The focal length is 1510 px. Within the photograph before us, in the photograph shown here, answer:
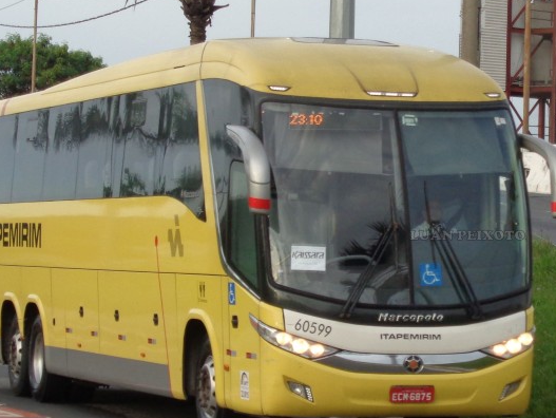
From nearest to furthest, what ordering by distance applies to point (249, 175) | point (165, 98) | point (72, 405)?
point (249, 175) → point (165, 98) → point (72, 405)

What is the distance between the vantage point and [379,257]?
12.2 meters

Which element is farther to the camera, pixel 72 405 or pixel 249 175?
pixel 72 405

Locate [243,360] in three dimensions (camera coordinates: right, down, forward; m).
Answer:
(-0.29, 1.25, 12.48)

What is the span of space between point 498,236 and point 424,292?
880mm

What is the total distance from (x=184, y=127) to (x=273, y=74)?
1707 millimetres

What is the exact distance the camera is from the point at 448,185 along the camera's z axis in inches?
496

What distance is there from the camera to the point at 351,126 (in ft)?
41.3

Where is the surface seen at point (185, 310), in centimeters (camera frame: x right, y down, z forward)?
(-86, 94, 1390)

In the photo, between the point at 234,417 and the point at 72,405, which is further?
the point at 72,405

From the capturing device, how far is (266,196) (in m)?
11.8

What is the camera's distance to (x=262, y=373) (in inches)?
477

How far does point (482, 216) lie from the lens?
41.5 ft

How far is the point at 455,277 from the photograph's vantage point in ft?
40.4

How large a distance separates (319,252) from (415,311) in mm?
908

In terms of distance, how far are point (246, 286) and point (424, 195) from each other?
1.66 m

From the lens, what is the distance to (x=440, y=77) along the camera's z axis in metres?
13.1

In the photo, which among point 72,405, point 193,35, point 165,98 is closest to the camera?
point 165,98

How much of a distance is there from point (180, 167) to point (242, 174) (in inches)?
61.4

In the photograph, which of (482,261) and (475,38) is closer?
(482,261)

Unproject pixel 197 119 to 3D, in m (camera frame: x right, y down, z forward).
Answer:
(-0.74, -0.82, 13.83)

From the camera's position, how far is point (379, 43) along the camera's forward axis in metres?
14.4

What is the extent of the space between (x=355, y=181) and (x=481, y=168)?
3.77ft
